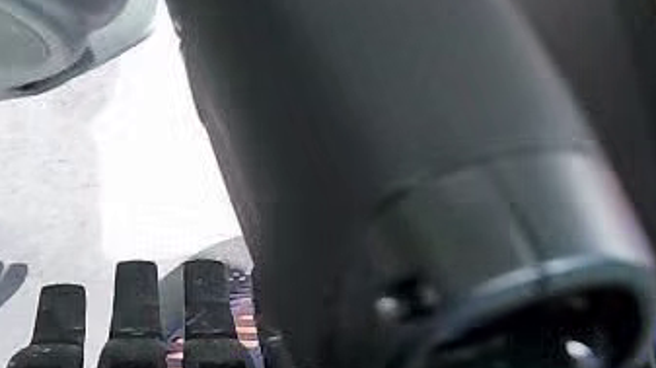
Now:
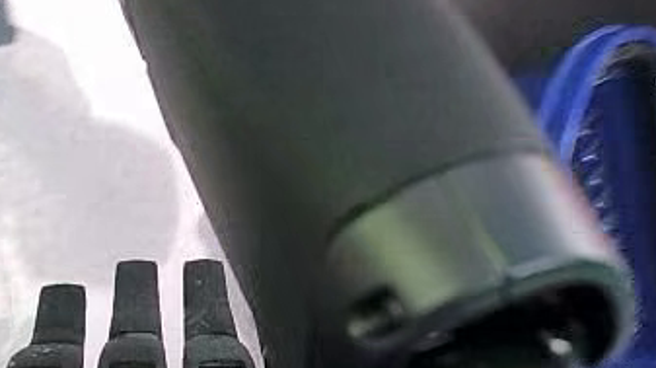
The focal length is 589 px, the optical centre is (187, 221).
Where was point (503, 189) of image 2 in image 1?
on the gripper
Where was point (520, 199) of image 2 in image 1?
on the gripper
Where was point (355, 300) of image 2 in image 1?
on the gripper
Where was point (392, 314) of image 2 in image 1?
on the gripper
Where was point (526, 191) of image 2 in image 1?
on the gripper
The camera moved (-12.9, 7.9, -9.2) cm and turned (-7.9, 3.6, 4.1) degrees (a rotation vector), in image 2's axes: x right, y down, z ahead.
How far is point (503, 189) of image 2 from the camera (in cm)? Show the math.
Match in image 1: it moves with the camera, so can't triangulate
Depth by eye ≈ 5.5 cm
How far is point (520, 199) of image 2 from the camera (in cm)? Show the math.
Match in image 1: it moves with the camera, so can't triangulate
Depth by eye ≈ 5.5 cm
